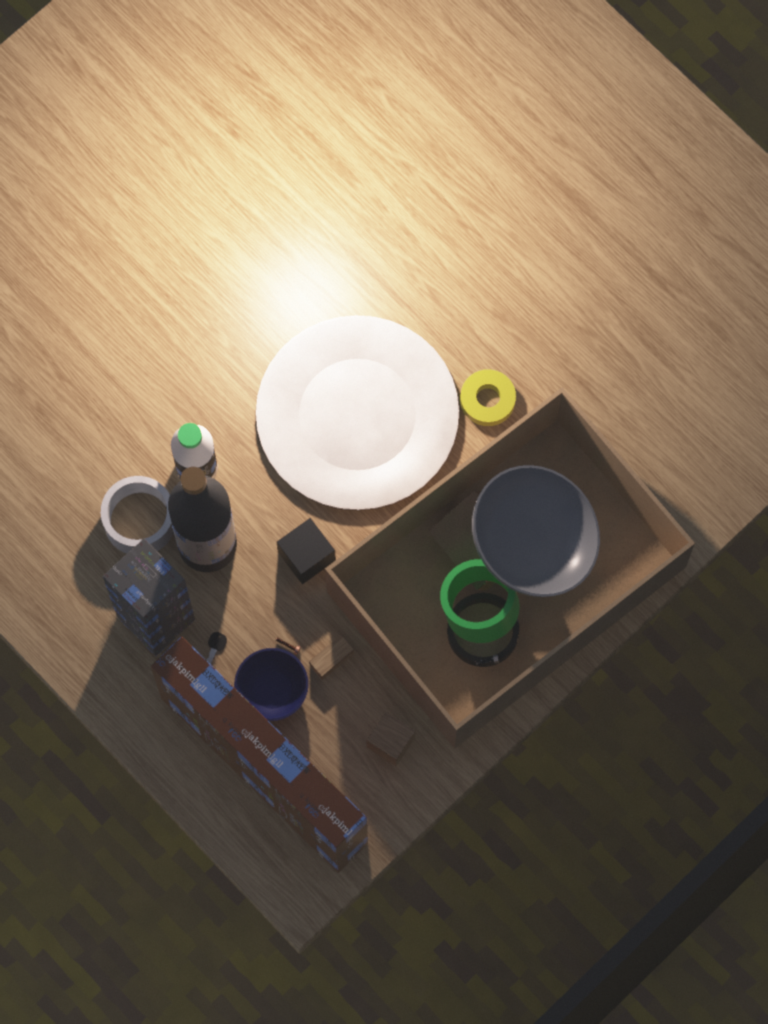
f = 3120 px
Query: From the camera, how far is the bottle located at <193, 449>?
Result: The camera's distance to the bottle located at <193, 449> comes out to 390 centimetres.
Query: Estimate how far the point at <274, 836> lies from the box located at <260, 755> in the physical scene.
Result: From the box located at <260, 755> to the point at <274, 836> it is 20 centimetres.
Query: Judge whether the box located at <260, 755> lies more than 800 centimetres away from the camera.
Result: No.
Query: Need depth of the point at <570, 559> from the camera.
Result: The distance between the lens and the point at <570, 559> is 390 centimetres.
